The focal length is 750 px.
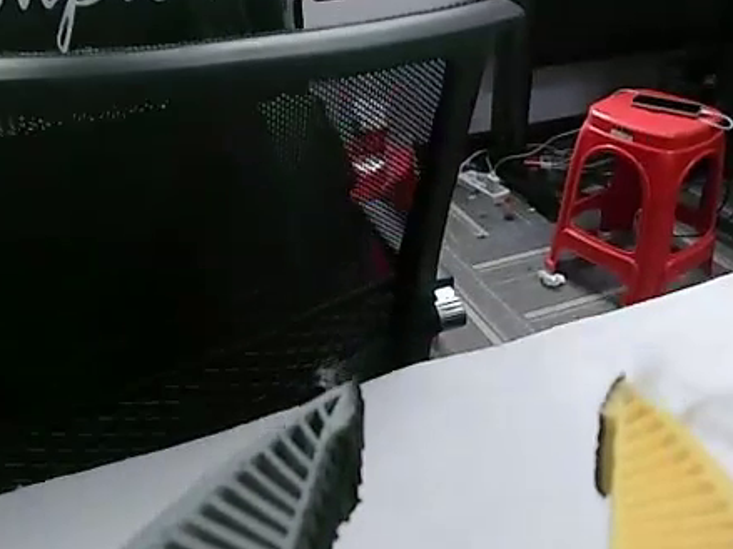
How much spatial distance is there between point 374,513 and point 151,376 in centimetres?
25.8

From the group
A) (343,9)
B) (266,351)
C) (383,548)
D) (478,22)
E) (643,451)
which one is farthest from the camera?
(343,9)

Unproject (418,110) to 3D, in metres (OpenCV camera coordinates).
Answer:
(0.038, -0.120, 0.546)

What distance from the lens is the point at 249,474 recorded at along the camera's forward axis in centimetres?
10.0

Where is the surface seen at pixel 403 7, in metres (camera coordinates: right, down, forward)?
(0.111, -0.811, 2.256)

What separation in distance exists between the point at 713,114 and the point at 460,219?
2.500 feet

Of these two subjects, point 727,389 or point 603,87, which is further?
point 603,87

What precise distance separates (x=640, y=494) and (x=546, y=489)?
13.43 inches

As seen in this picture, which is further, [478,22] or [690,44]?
[690,44]

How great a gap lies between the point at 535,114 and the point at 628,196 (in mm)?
655

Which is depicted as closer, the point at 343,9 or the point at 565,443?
the point at 565,443

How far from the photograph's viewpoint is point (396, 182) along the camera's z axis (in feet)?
1.92

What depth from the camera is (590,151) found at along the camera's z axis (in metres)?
1.88

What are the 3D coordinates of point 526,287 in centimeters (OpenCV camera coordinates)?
(42.0, 3.5, 195.1)

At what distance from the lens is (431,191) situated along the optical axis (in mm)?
605

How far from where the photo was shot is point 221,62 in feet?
1.48

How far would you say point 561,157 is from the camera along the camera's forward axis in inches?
98.31

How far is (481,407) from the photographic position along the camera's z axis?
467mm

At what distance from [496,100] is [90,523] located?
2257mm

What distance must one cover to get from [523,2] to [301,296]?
1928 millimetres

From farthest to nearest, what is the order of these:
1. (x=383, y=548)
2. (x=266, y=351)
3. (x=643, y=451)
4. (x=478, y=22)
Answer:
(x=266, y=351) → (x=478, y=22) → (x=383, y=548) → (x=643, y=451)

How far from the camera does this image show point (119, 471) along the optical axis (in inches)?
17.08

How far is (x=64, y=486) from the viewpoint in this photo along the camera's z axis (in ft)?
1.40
